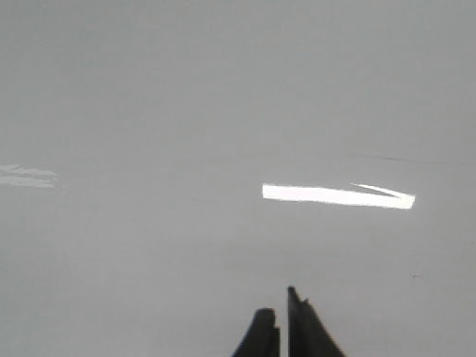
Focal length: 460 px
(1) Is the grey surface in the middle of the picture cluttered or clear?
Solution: It looks clear, with no obvious objects resting on it.
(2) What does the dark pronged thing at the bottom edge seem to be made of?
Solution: Hard to tell; it's too dark and blurry.
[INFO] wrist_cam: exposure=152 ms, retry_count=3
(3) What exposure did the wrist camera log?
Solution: 152 ms
(4) Test item: indicate whether the point at [263, 94] is located left or right of the gripper.
Solution: left
(5) what is distance of the point at [263, 94] to the camera
Measure in centimetres. No need to be exact. Don't use digits.
Solution: forty centimetres
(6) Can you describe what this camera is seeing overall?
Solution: The view is mostly a plain, pale grey surface with very little on it. A bright white strip stands out right of centre, with some fainter light streaks at the left edge. A dark, blurry shape with a few prongs pokes in at the bottom.
